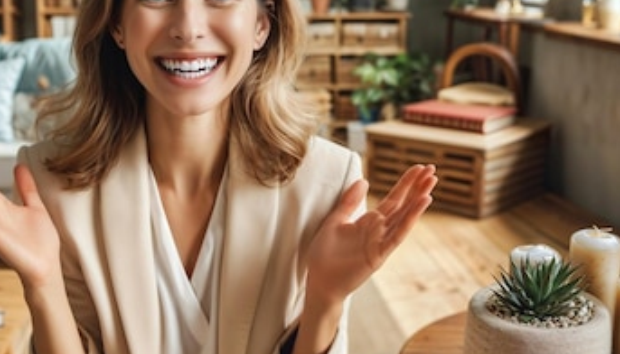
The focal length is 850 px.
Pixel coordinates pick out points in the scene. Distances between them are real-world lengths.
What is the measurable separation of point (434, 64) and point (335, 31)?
882 mm

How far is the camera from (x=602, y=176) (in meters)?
3.69

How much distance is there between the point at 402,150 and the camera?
3943 mm

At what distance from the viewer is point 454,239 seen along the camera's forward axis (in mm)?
3552

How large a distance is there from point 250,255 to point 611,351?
1.69 feet

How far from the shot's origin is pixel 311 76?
5377mm

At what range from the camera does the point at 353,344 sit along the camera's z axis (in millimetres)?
2591

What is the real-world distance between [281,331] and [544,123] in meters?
3.21

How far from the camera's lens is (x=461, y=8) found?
5156 millimetres

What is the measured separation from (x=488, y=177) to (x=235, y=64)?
9.28 ft

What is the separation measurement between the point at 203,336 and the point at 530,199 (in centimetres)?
320

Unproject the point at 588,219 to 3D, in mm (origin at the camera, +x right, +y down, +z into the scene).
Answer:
(1163, 176, 3730)

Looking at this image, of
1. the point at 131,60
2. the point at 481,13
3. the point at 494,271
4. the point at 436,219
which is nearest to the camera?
the point at 131,60

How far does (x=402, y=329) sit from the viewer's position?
8.90 feet

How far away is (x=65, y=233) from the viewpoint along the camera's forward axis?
1.10 metres

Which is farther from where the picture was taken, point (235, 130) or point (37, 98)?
point (37, 98)

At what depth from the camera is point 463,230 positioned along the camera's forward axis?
3.67 meters

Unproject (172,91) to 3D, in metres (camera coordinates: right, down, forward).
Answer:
(-0.17, -0.11, 1.06)

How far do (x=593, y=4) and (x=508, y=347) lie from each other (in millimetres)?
3168

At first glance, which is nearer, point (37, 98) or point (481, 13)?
point (37, 98)

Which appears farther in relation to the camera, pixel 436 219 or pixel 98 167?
pixel 436 219

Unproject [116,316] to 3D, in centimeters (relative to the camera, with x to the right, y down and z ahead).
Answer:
(-26, 19, 111)

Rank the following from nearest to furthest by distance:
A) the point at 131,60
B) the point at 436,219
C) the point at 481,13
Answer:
the point at 131,60 → the point at 436,219 → the point at 481,13
